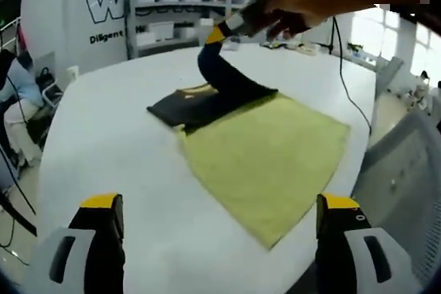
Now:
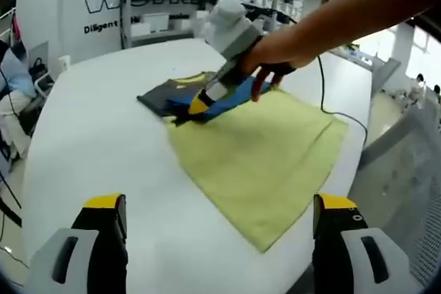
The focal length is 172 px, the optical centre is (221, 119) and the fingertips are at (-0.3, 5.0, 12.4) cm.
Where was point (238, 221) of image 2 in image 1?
[244, 221]
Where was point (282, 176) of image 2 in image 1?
[288, 178]
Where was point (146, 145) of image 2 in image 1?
[156, 152]
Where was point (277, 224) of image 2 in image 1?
[282, 222]
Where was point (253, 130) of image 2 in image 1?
[260, 135]
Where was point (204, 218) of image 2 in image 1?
[212, 219]
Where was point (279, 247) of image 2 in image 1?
[285, 244]
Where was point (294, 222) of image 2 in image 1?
[299, 220]
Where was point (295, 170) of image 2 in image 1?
[300, 171]
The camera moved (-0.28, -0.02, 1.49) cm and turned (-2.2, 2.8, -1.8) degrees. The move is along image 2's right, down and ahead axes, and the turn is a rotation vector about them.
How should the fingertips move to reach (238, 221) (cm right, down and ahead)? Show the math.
Match in image 1: (244, 221)
Lens distortion: too large to triangulate
Estimated depth ≈ 16.8 cm
Right of the camera ≈ 1.9 cm
Down from the camera ≈ 11.4 cm
From the fingertips = (right, down, depth) − fingertips = (1.9, 11.4, 16.8) − (-0.3, 5.0, 12.4) = (2.2, 6.4, 4.4) cm
Between the fingers? no
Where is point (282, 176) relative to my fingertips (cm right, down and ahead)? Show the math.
Match in image 1: (288, 178)
Lens distortion: too large to triangulate
Estimated depth ≈ 22.4 cm
Right of the camera ≈ 8.7 cm
Down from the camera ≈ 8.2 cm
From the fingertips = (right, down, depth) − fingertips = (8.7, 8.2, 22.4) − (-0.3, 5.0, 12.4) = (9.0, 3.2, 10.0) cm
Between the fingers? no
